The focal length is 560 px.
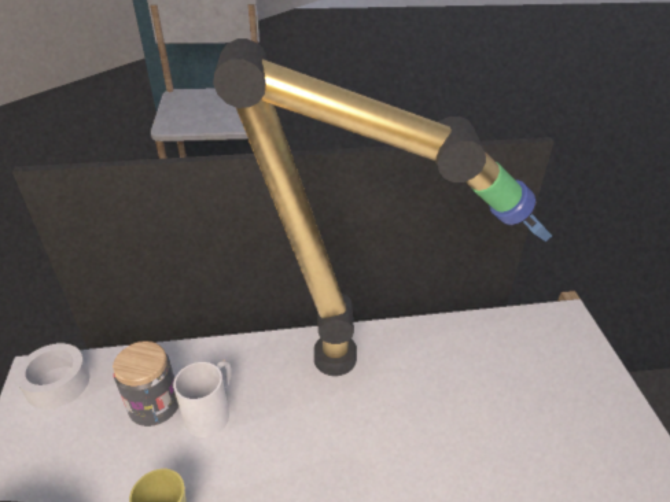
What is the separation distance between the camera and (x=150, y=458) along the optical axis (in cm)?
91.6

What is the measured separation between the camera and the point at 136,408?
921mm

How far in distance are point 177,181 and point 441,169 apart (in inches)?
27.04

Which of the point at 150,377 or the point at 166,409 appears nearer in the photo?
the point at 150,377

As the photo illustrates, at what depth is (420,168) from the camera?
1.269m

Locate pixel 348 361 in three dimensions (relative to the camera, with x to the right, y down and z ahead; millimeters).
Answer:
(25, 200, 1022)

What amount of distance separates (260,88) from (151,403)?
1.783ft

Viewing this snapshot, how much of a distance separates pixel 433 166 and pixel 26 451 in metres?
0.950

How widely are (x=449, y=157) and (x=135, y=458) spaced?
68.2cm

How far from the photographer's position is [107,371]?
105.0 cm

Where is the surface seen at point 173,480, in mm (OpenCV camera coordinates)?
(-224, 320, 797)

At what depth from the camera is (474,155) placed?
0.703 metres

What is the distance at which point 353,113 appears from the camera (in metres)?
0.694

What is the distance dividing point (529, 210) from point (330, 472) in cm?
51.1

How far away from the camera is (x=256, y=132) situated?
0.727 m

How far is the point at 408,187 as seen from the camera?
1299 millimetres

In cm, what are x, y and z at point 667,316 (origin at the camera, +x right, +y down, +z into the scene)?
(127.0, 24.5, 208.2)

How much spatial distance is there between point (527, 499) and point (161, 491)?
1.801 ft

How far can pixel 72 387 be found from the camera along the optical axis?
986mm
